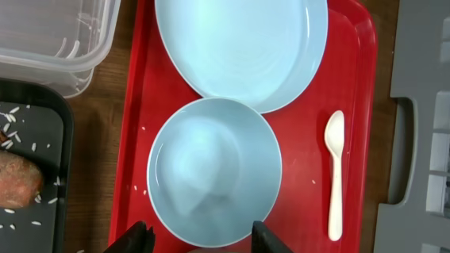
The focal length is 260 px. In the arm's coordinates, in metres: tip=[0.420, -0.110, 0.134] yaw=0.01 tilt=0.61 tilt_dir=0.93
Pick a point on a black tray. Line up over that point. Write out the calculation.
Black tray: at (28, 246)
Going straight down, the gripper lands at: (146, 191)
Offset right in the picture ≈ -0.081 m
Offset up in the picture ≈ -0.044 m
Picture right, in the arm's axes = (cos(yaw), sin(yaw)) = (cos(0.01), sin(0.01)) = (1.000, 0.010)
Picture up, in the arm's axes = (-sin(yaw), cos(yaw)) = (-0.010, 1.000)
Move = offset right × picture right + offset up × picture up = -0.081 × (1.000, 0.010) + (-0.044) × (-0.010, 1.000) = (-0.081, -0.045) m
Target = tip + move = (0.420, -0.110) + (-0.081, -0.045) = (0.339, -0.155) m
Length of the move = √((-0.081)² + (-0.045)²) = 0.093 m
Lined up already (within 0.02 m)? 0.093 ≥ 0.02, so no
